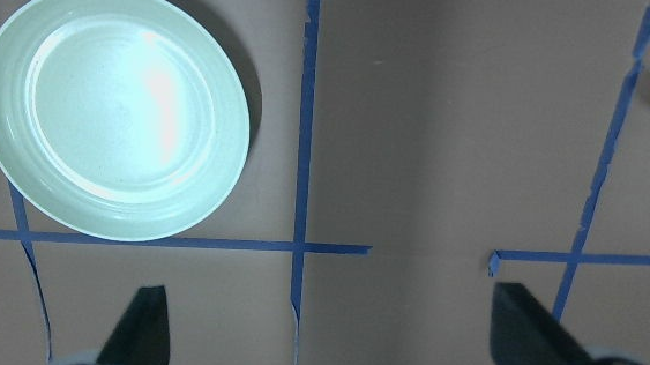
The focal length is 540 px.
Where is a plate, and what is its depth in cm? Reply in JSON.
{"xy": [112, 102], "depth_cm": 40.5}
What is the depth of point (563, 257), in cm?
46.2
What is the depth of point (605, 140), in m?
0.417
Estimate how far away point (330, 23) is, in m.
0.383
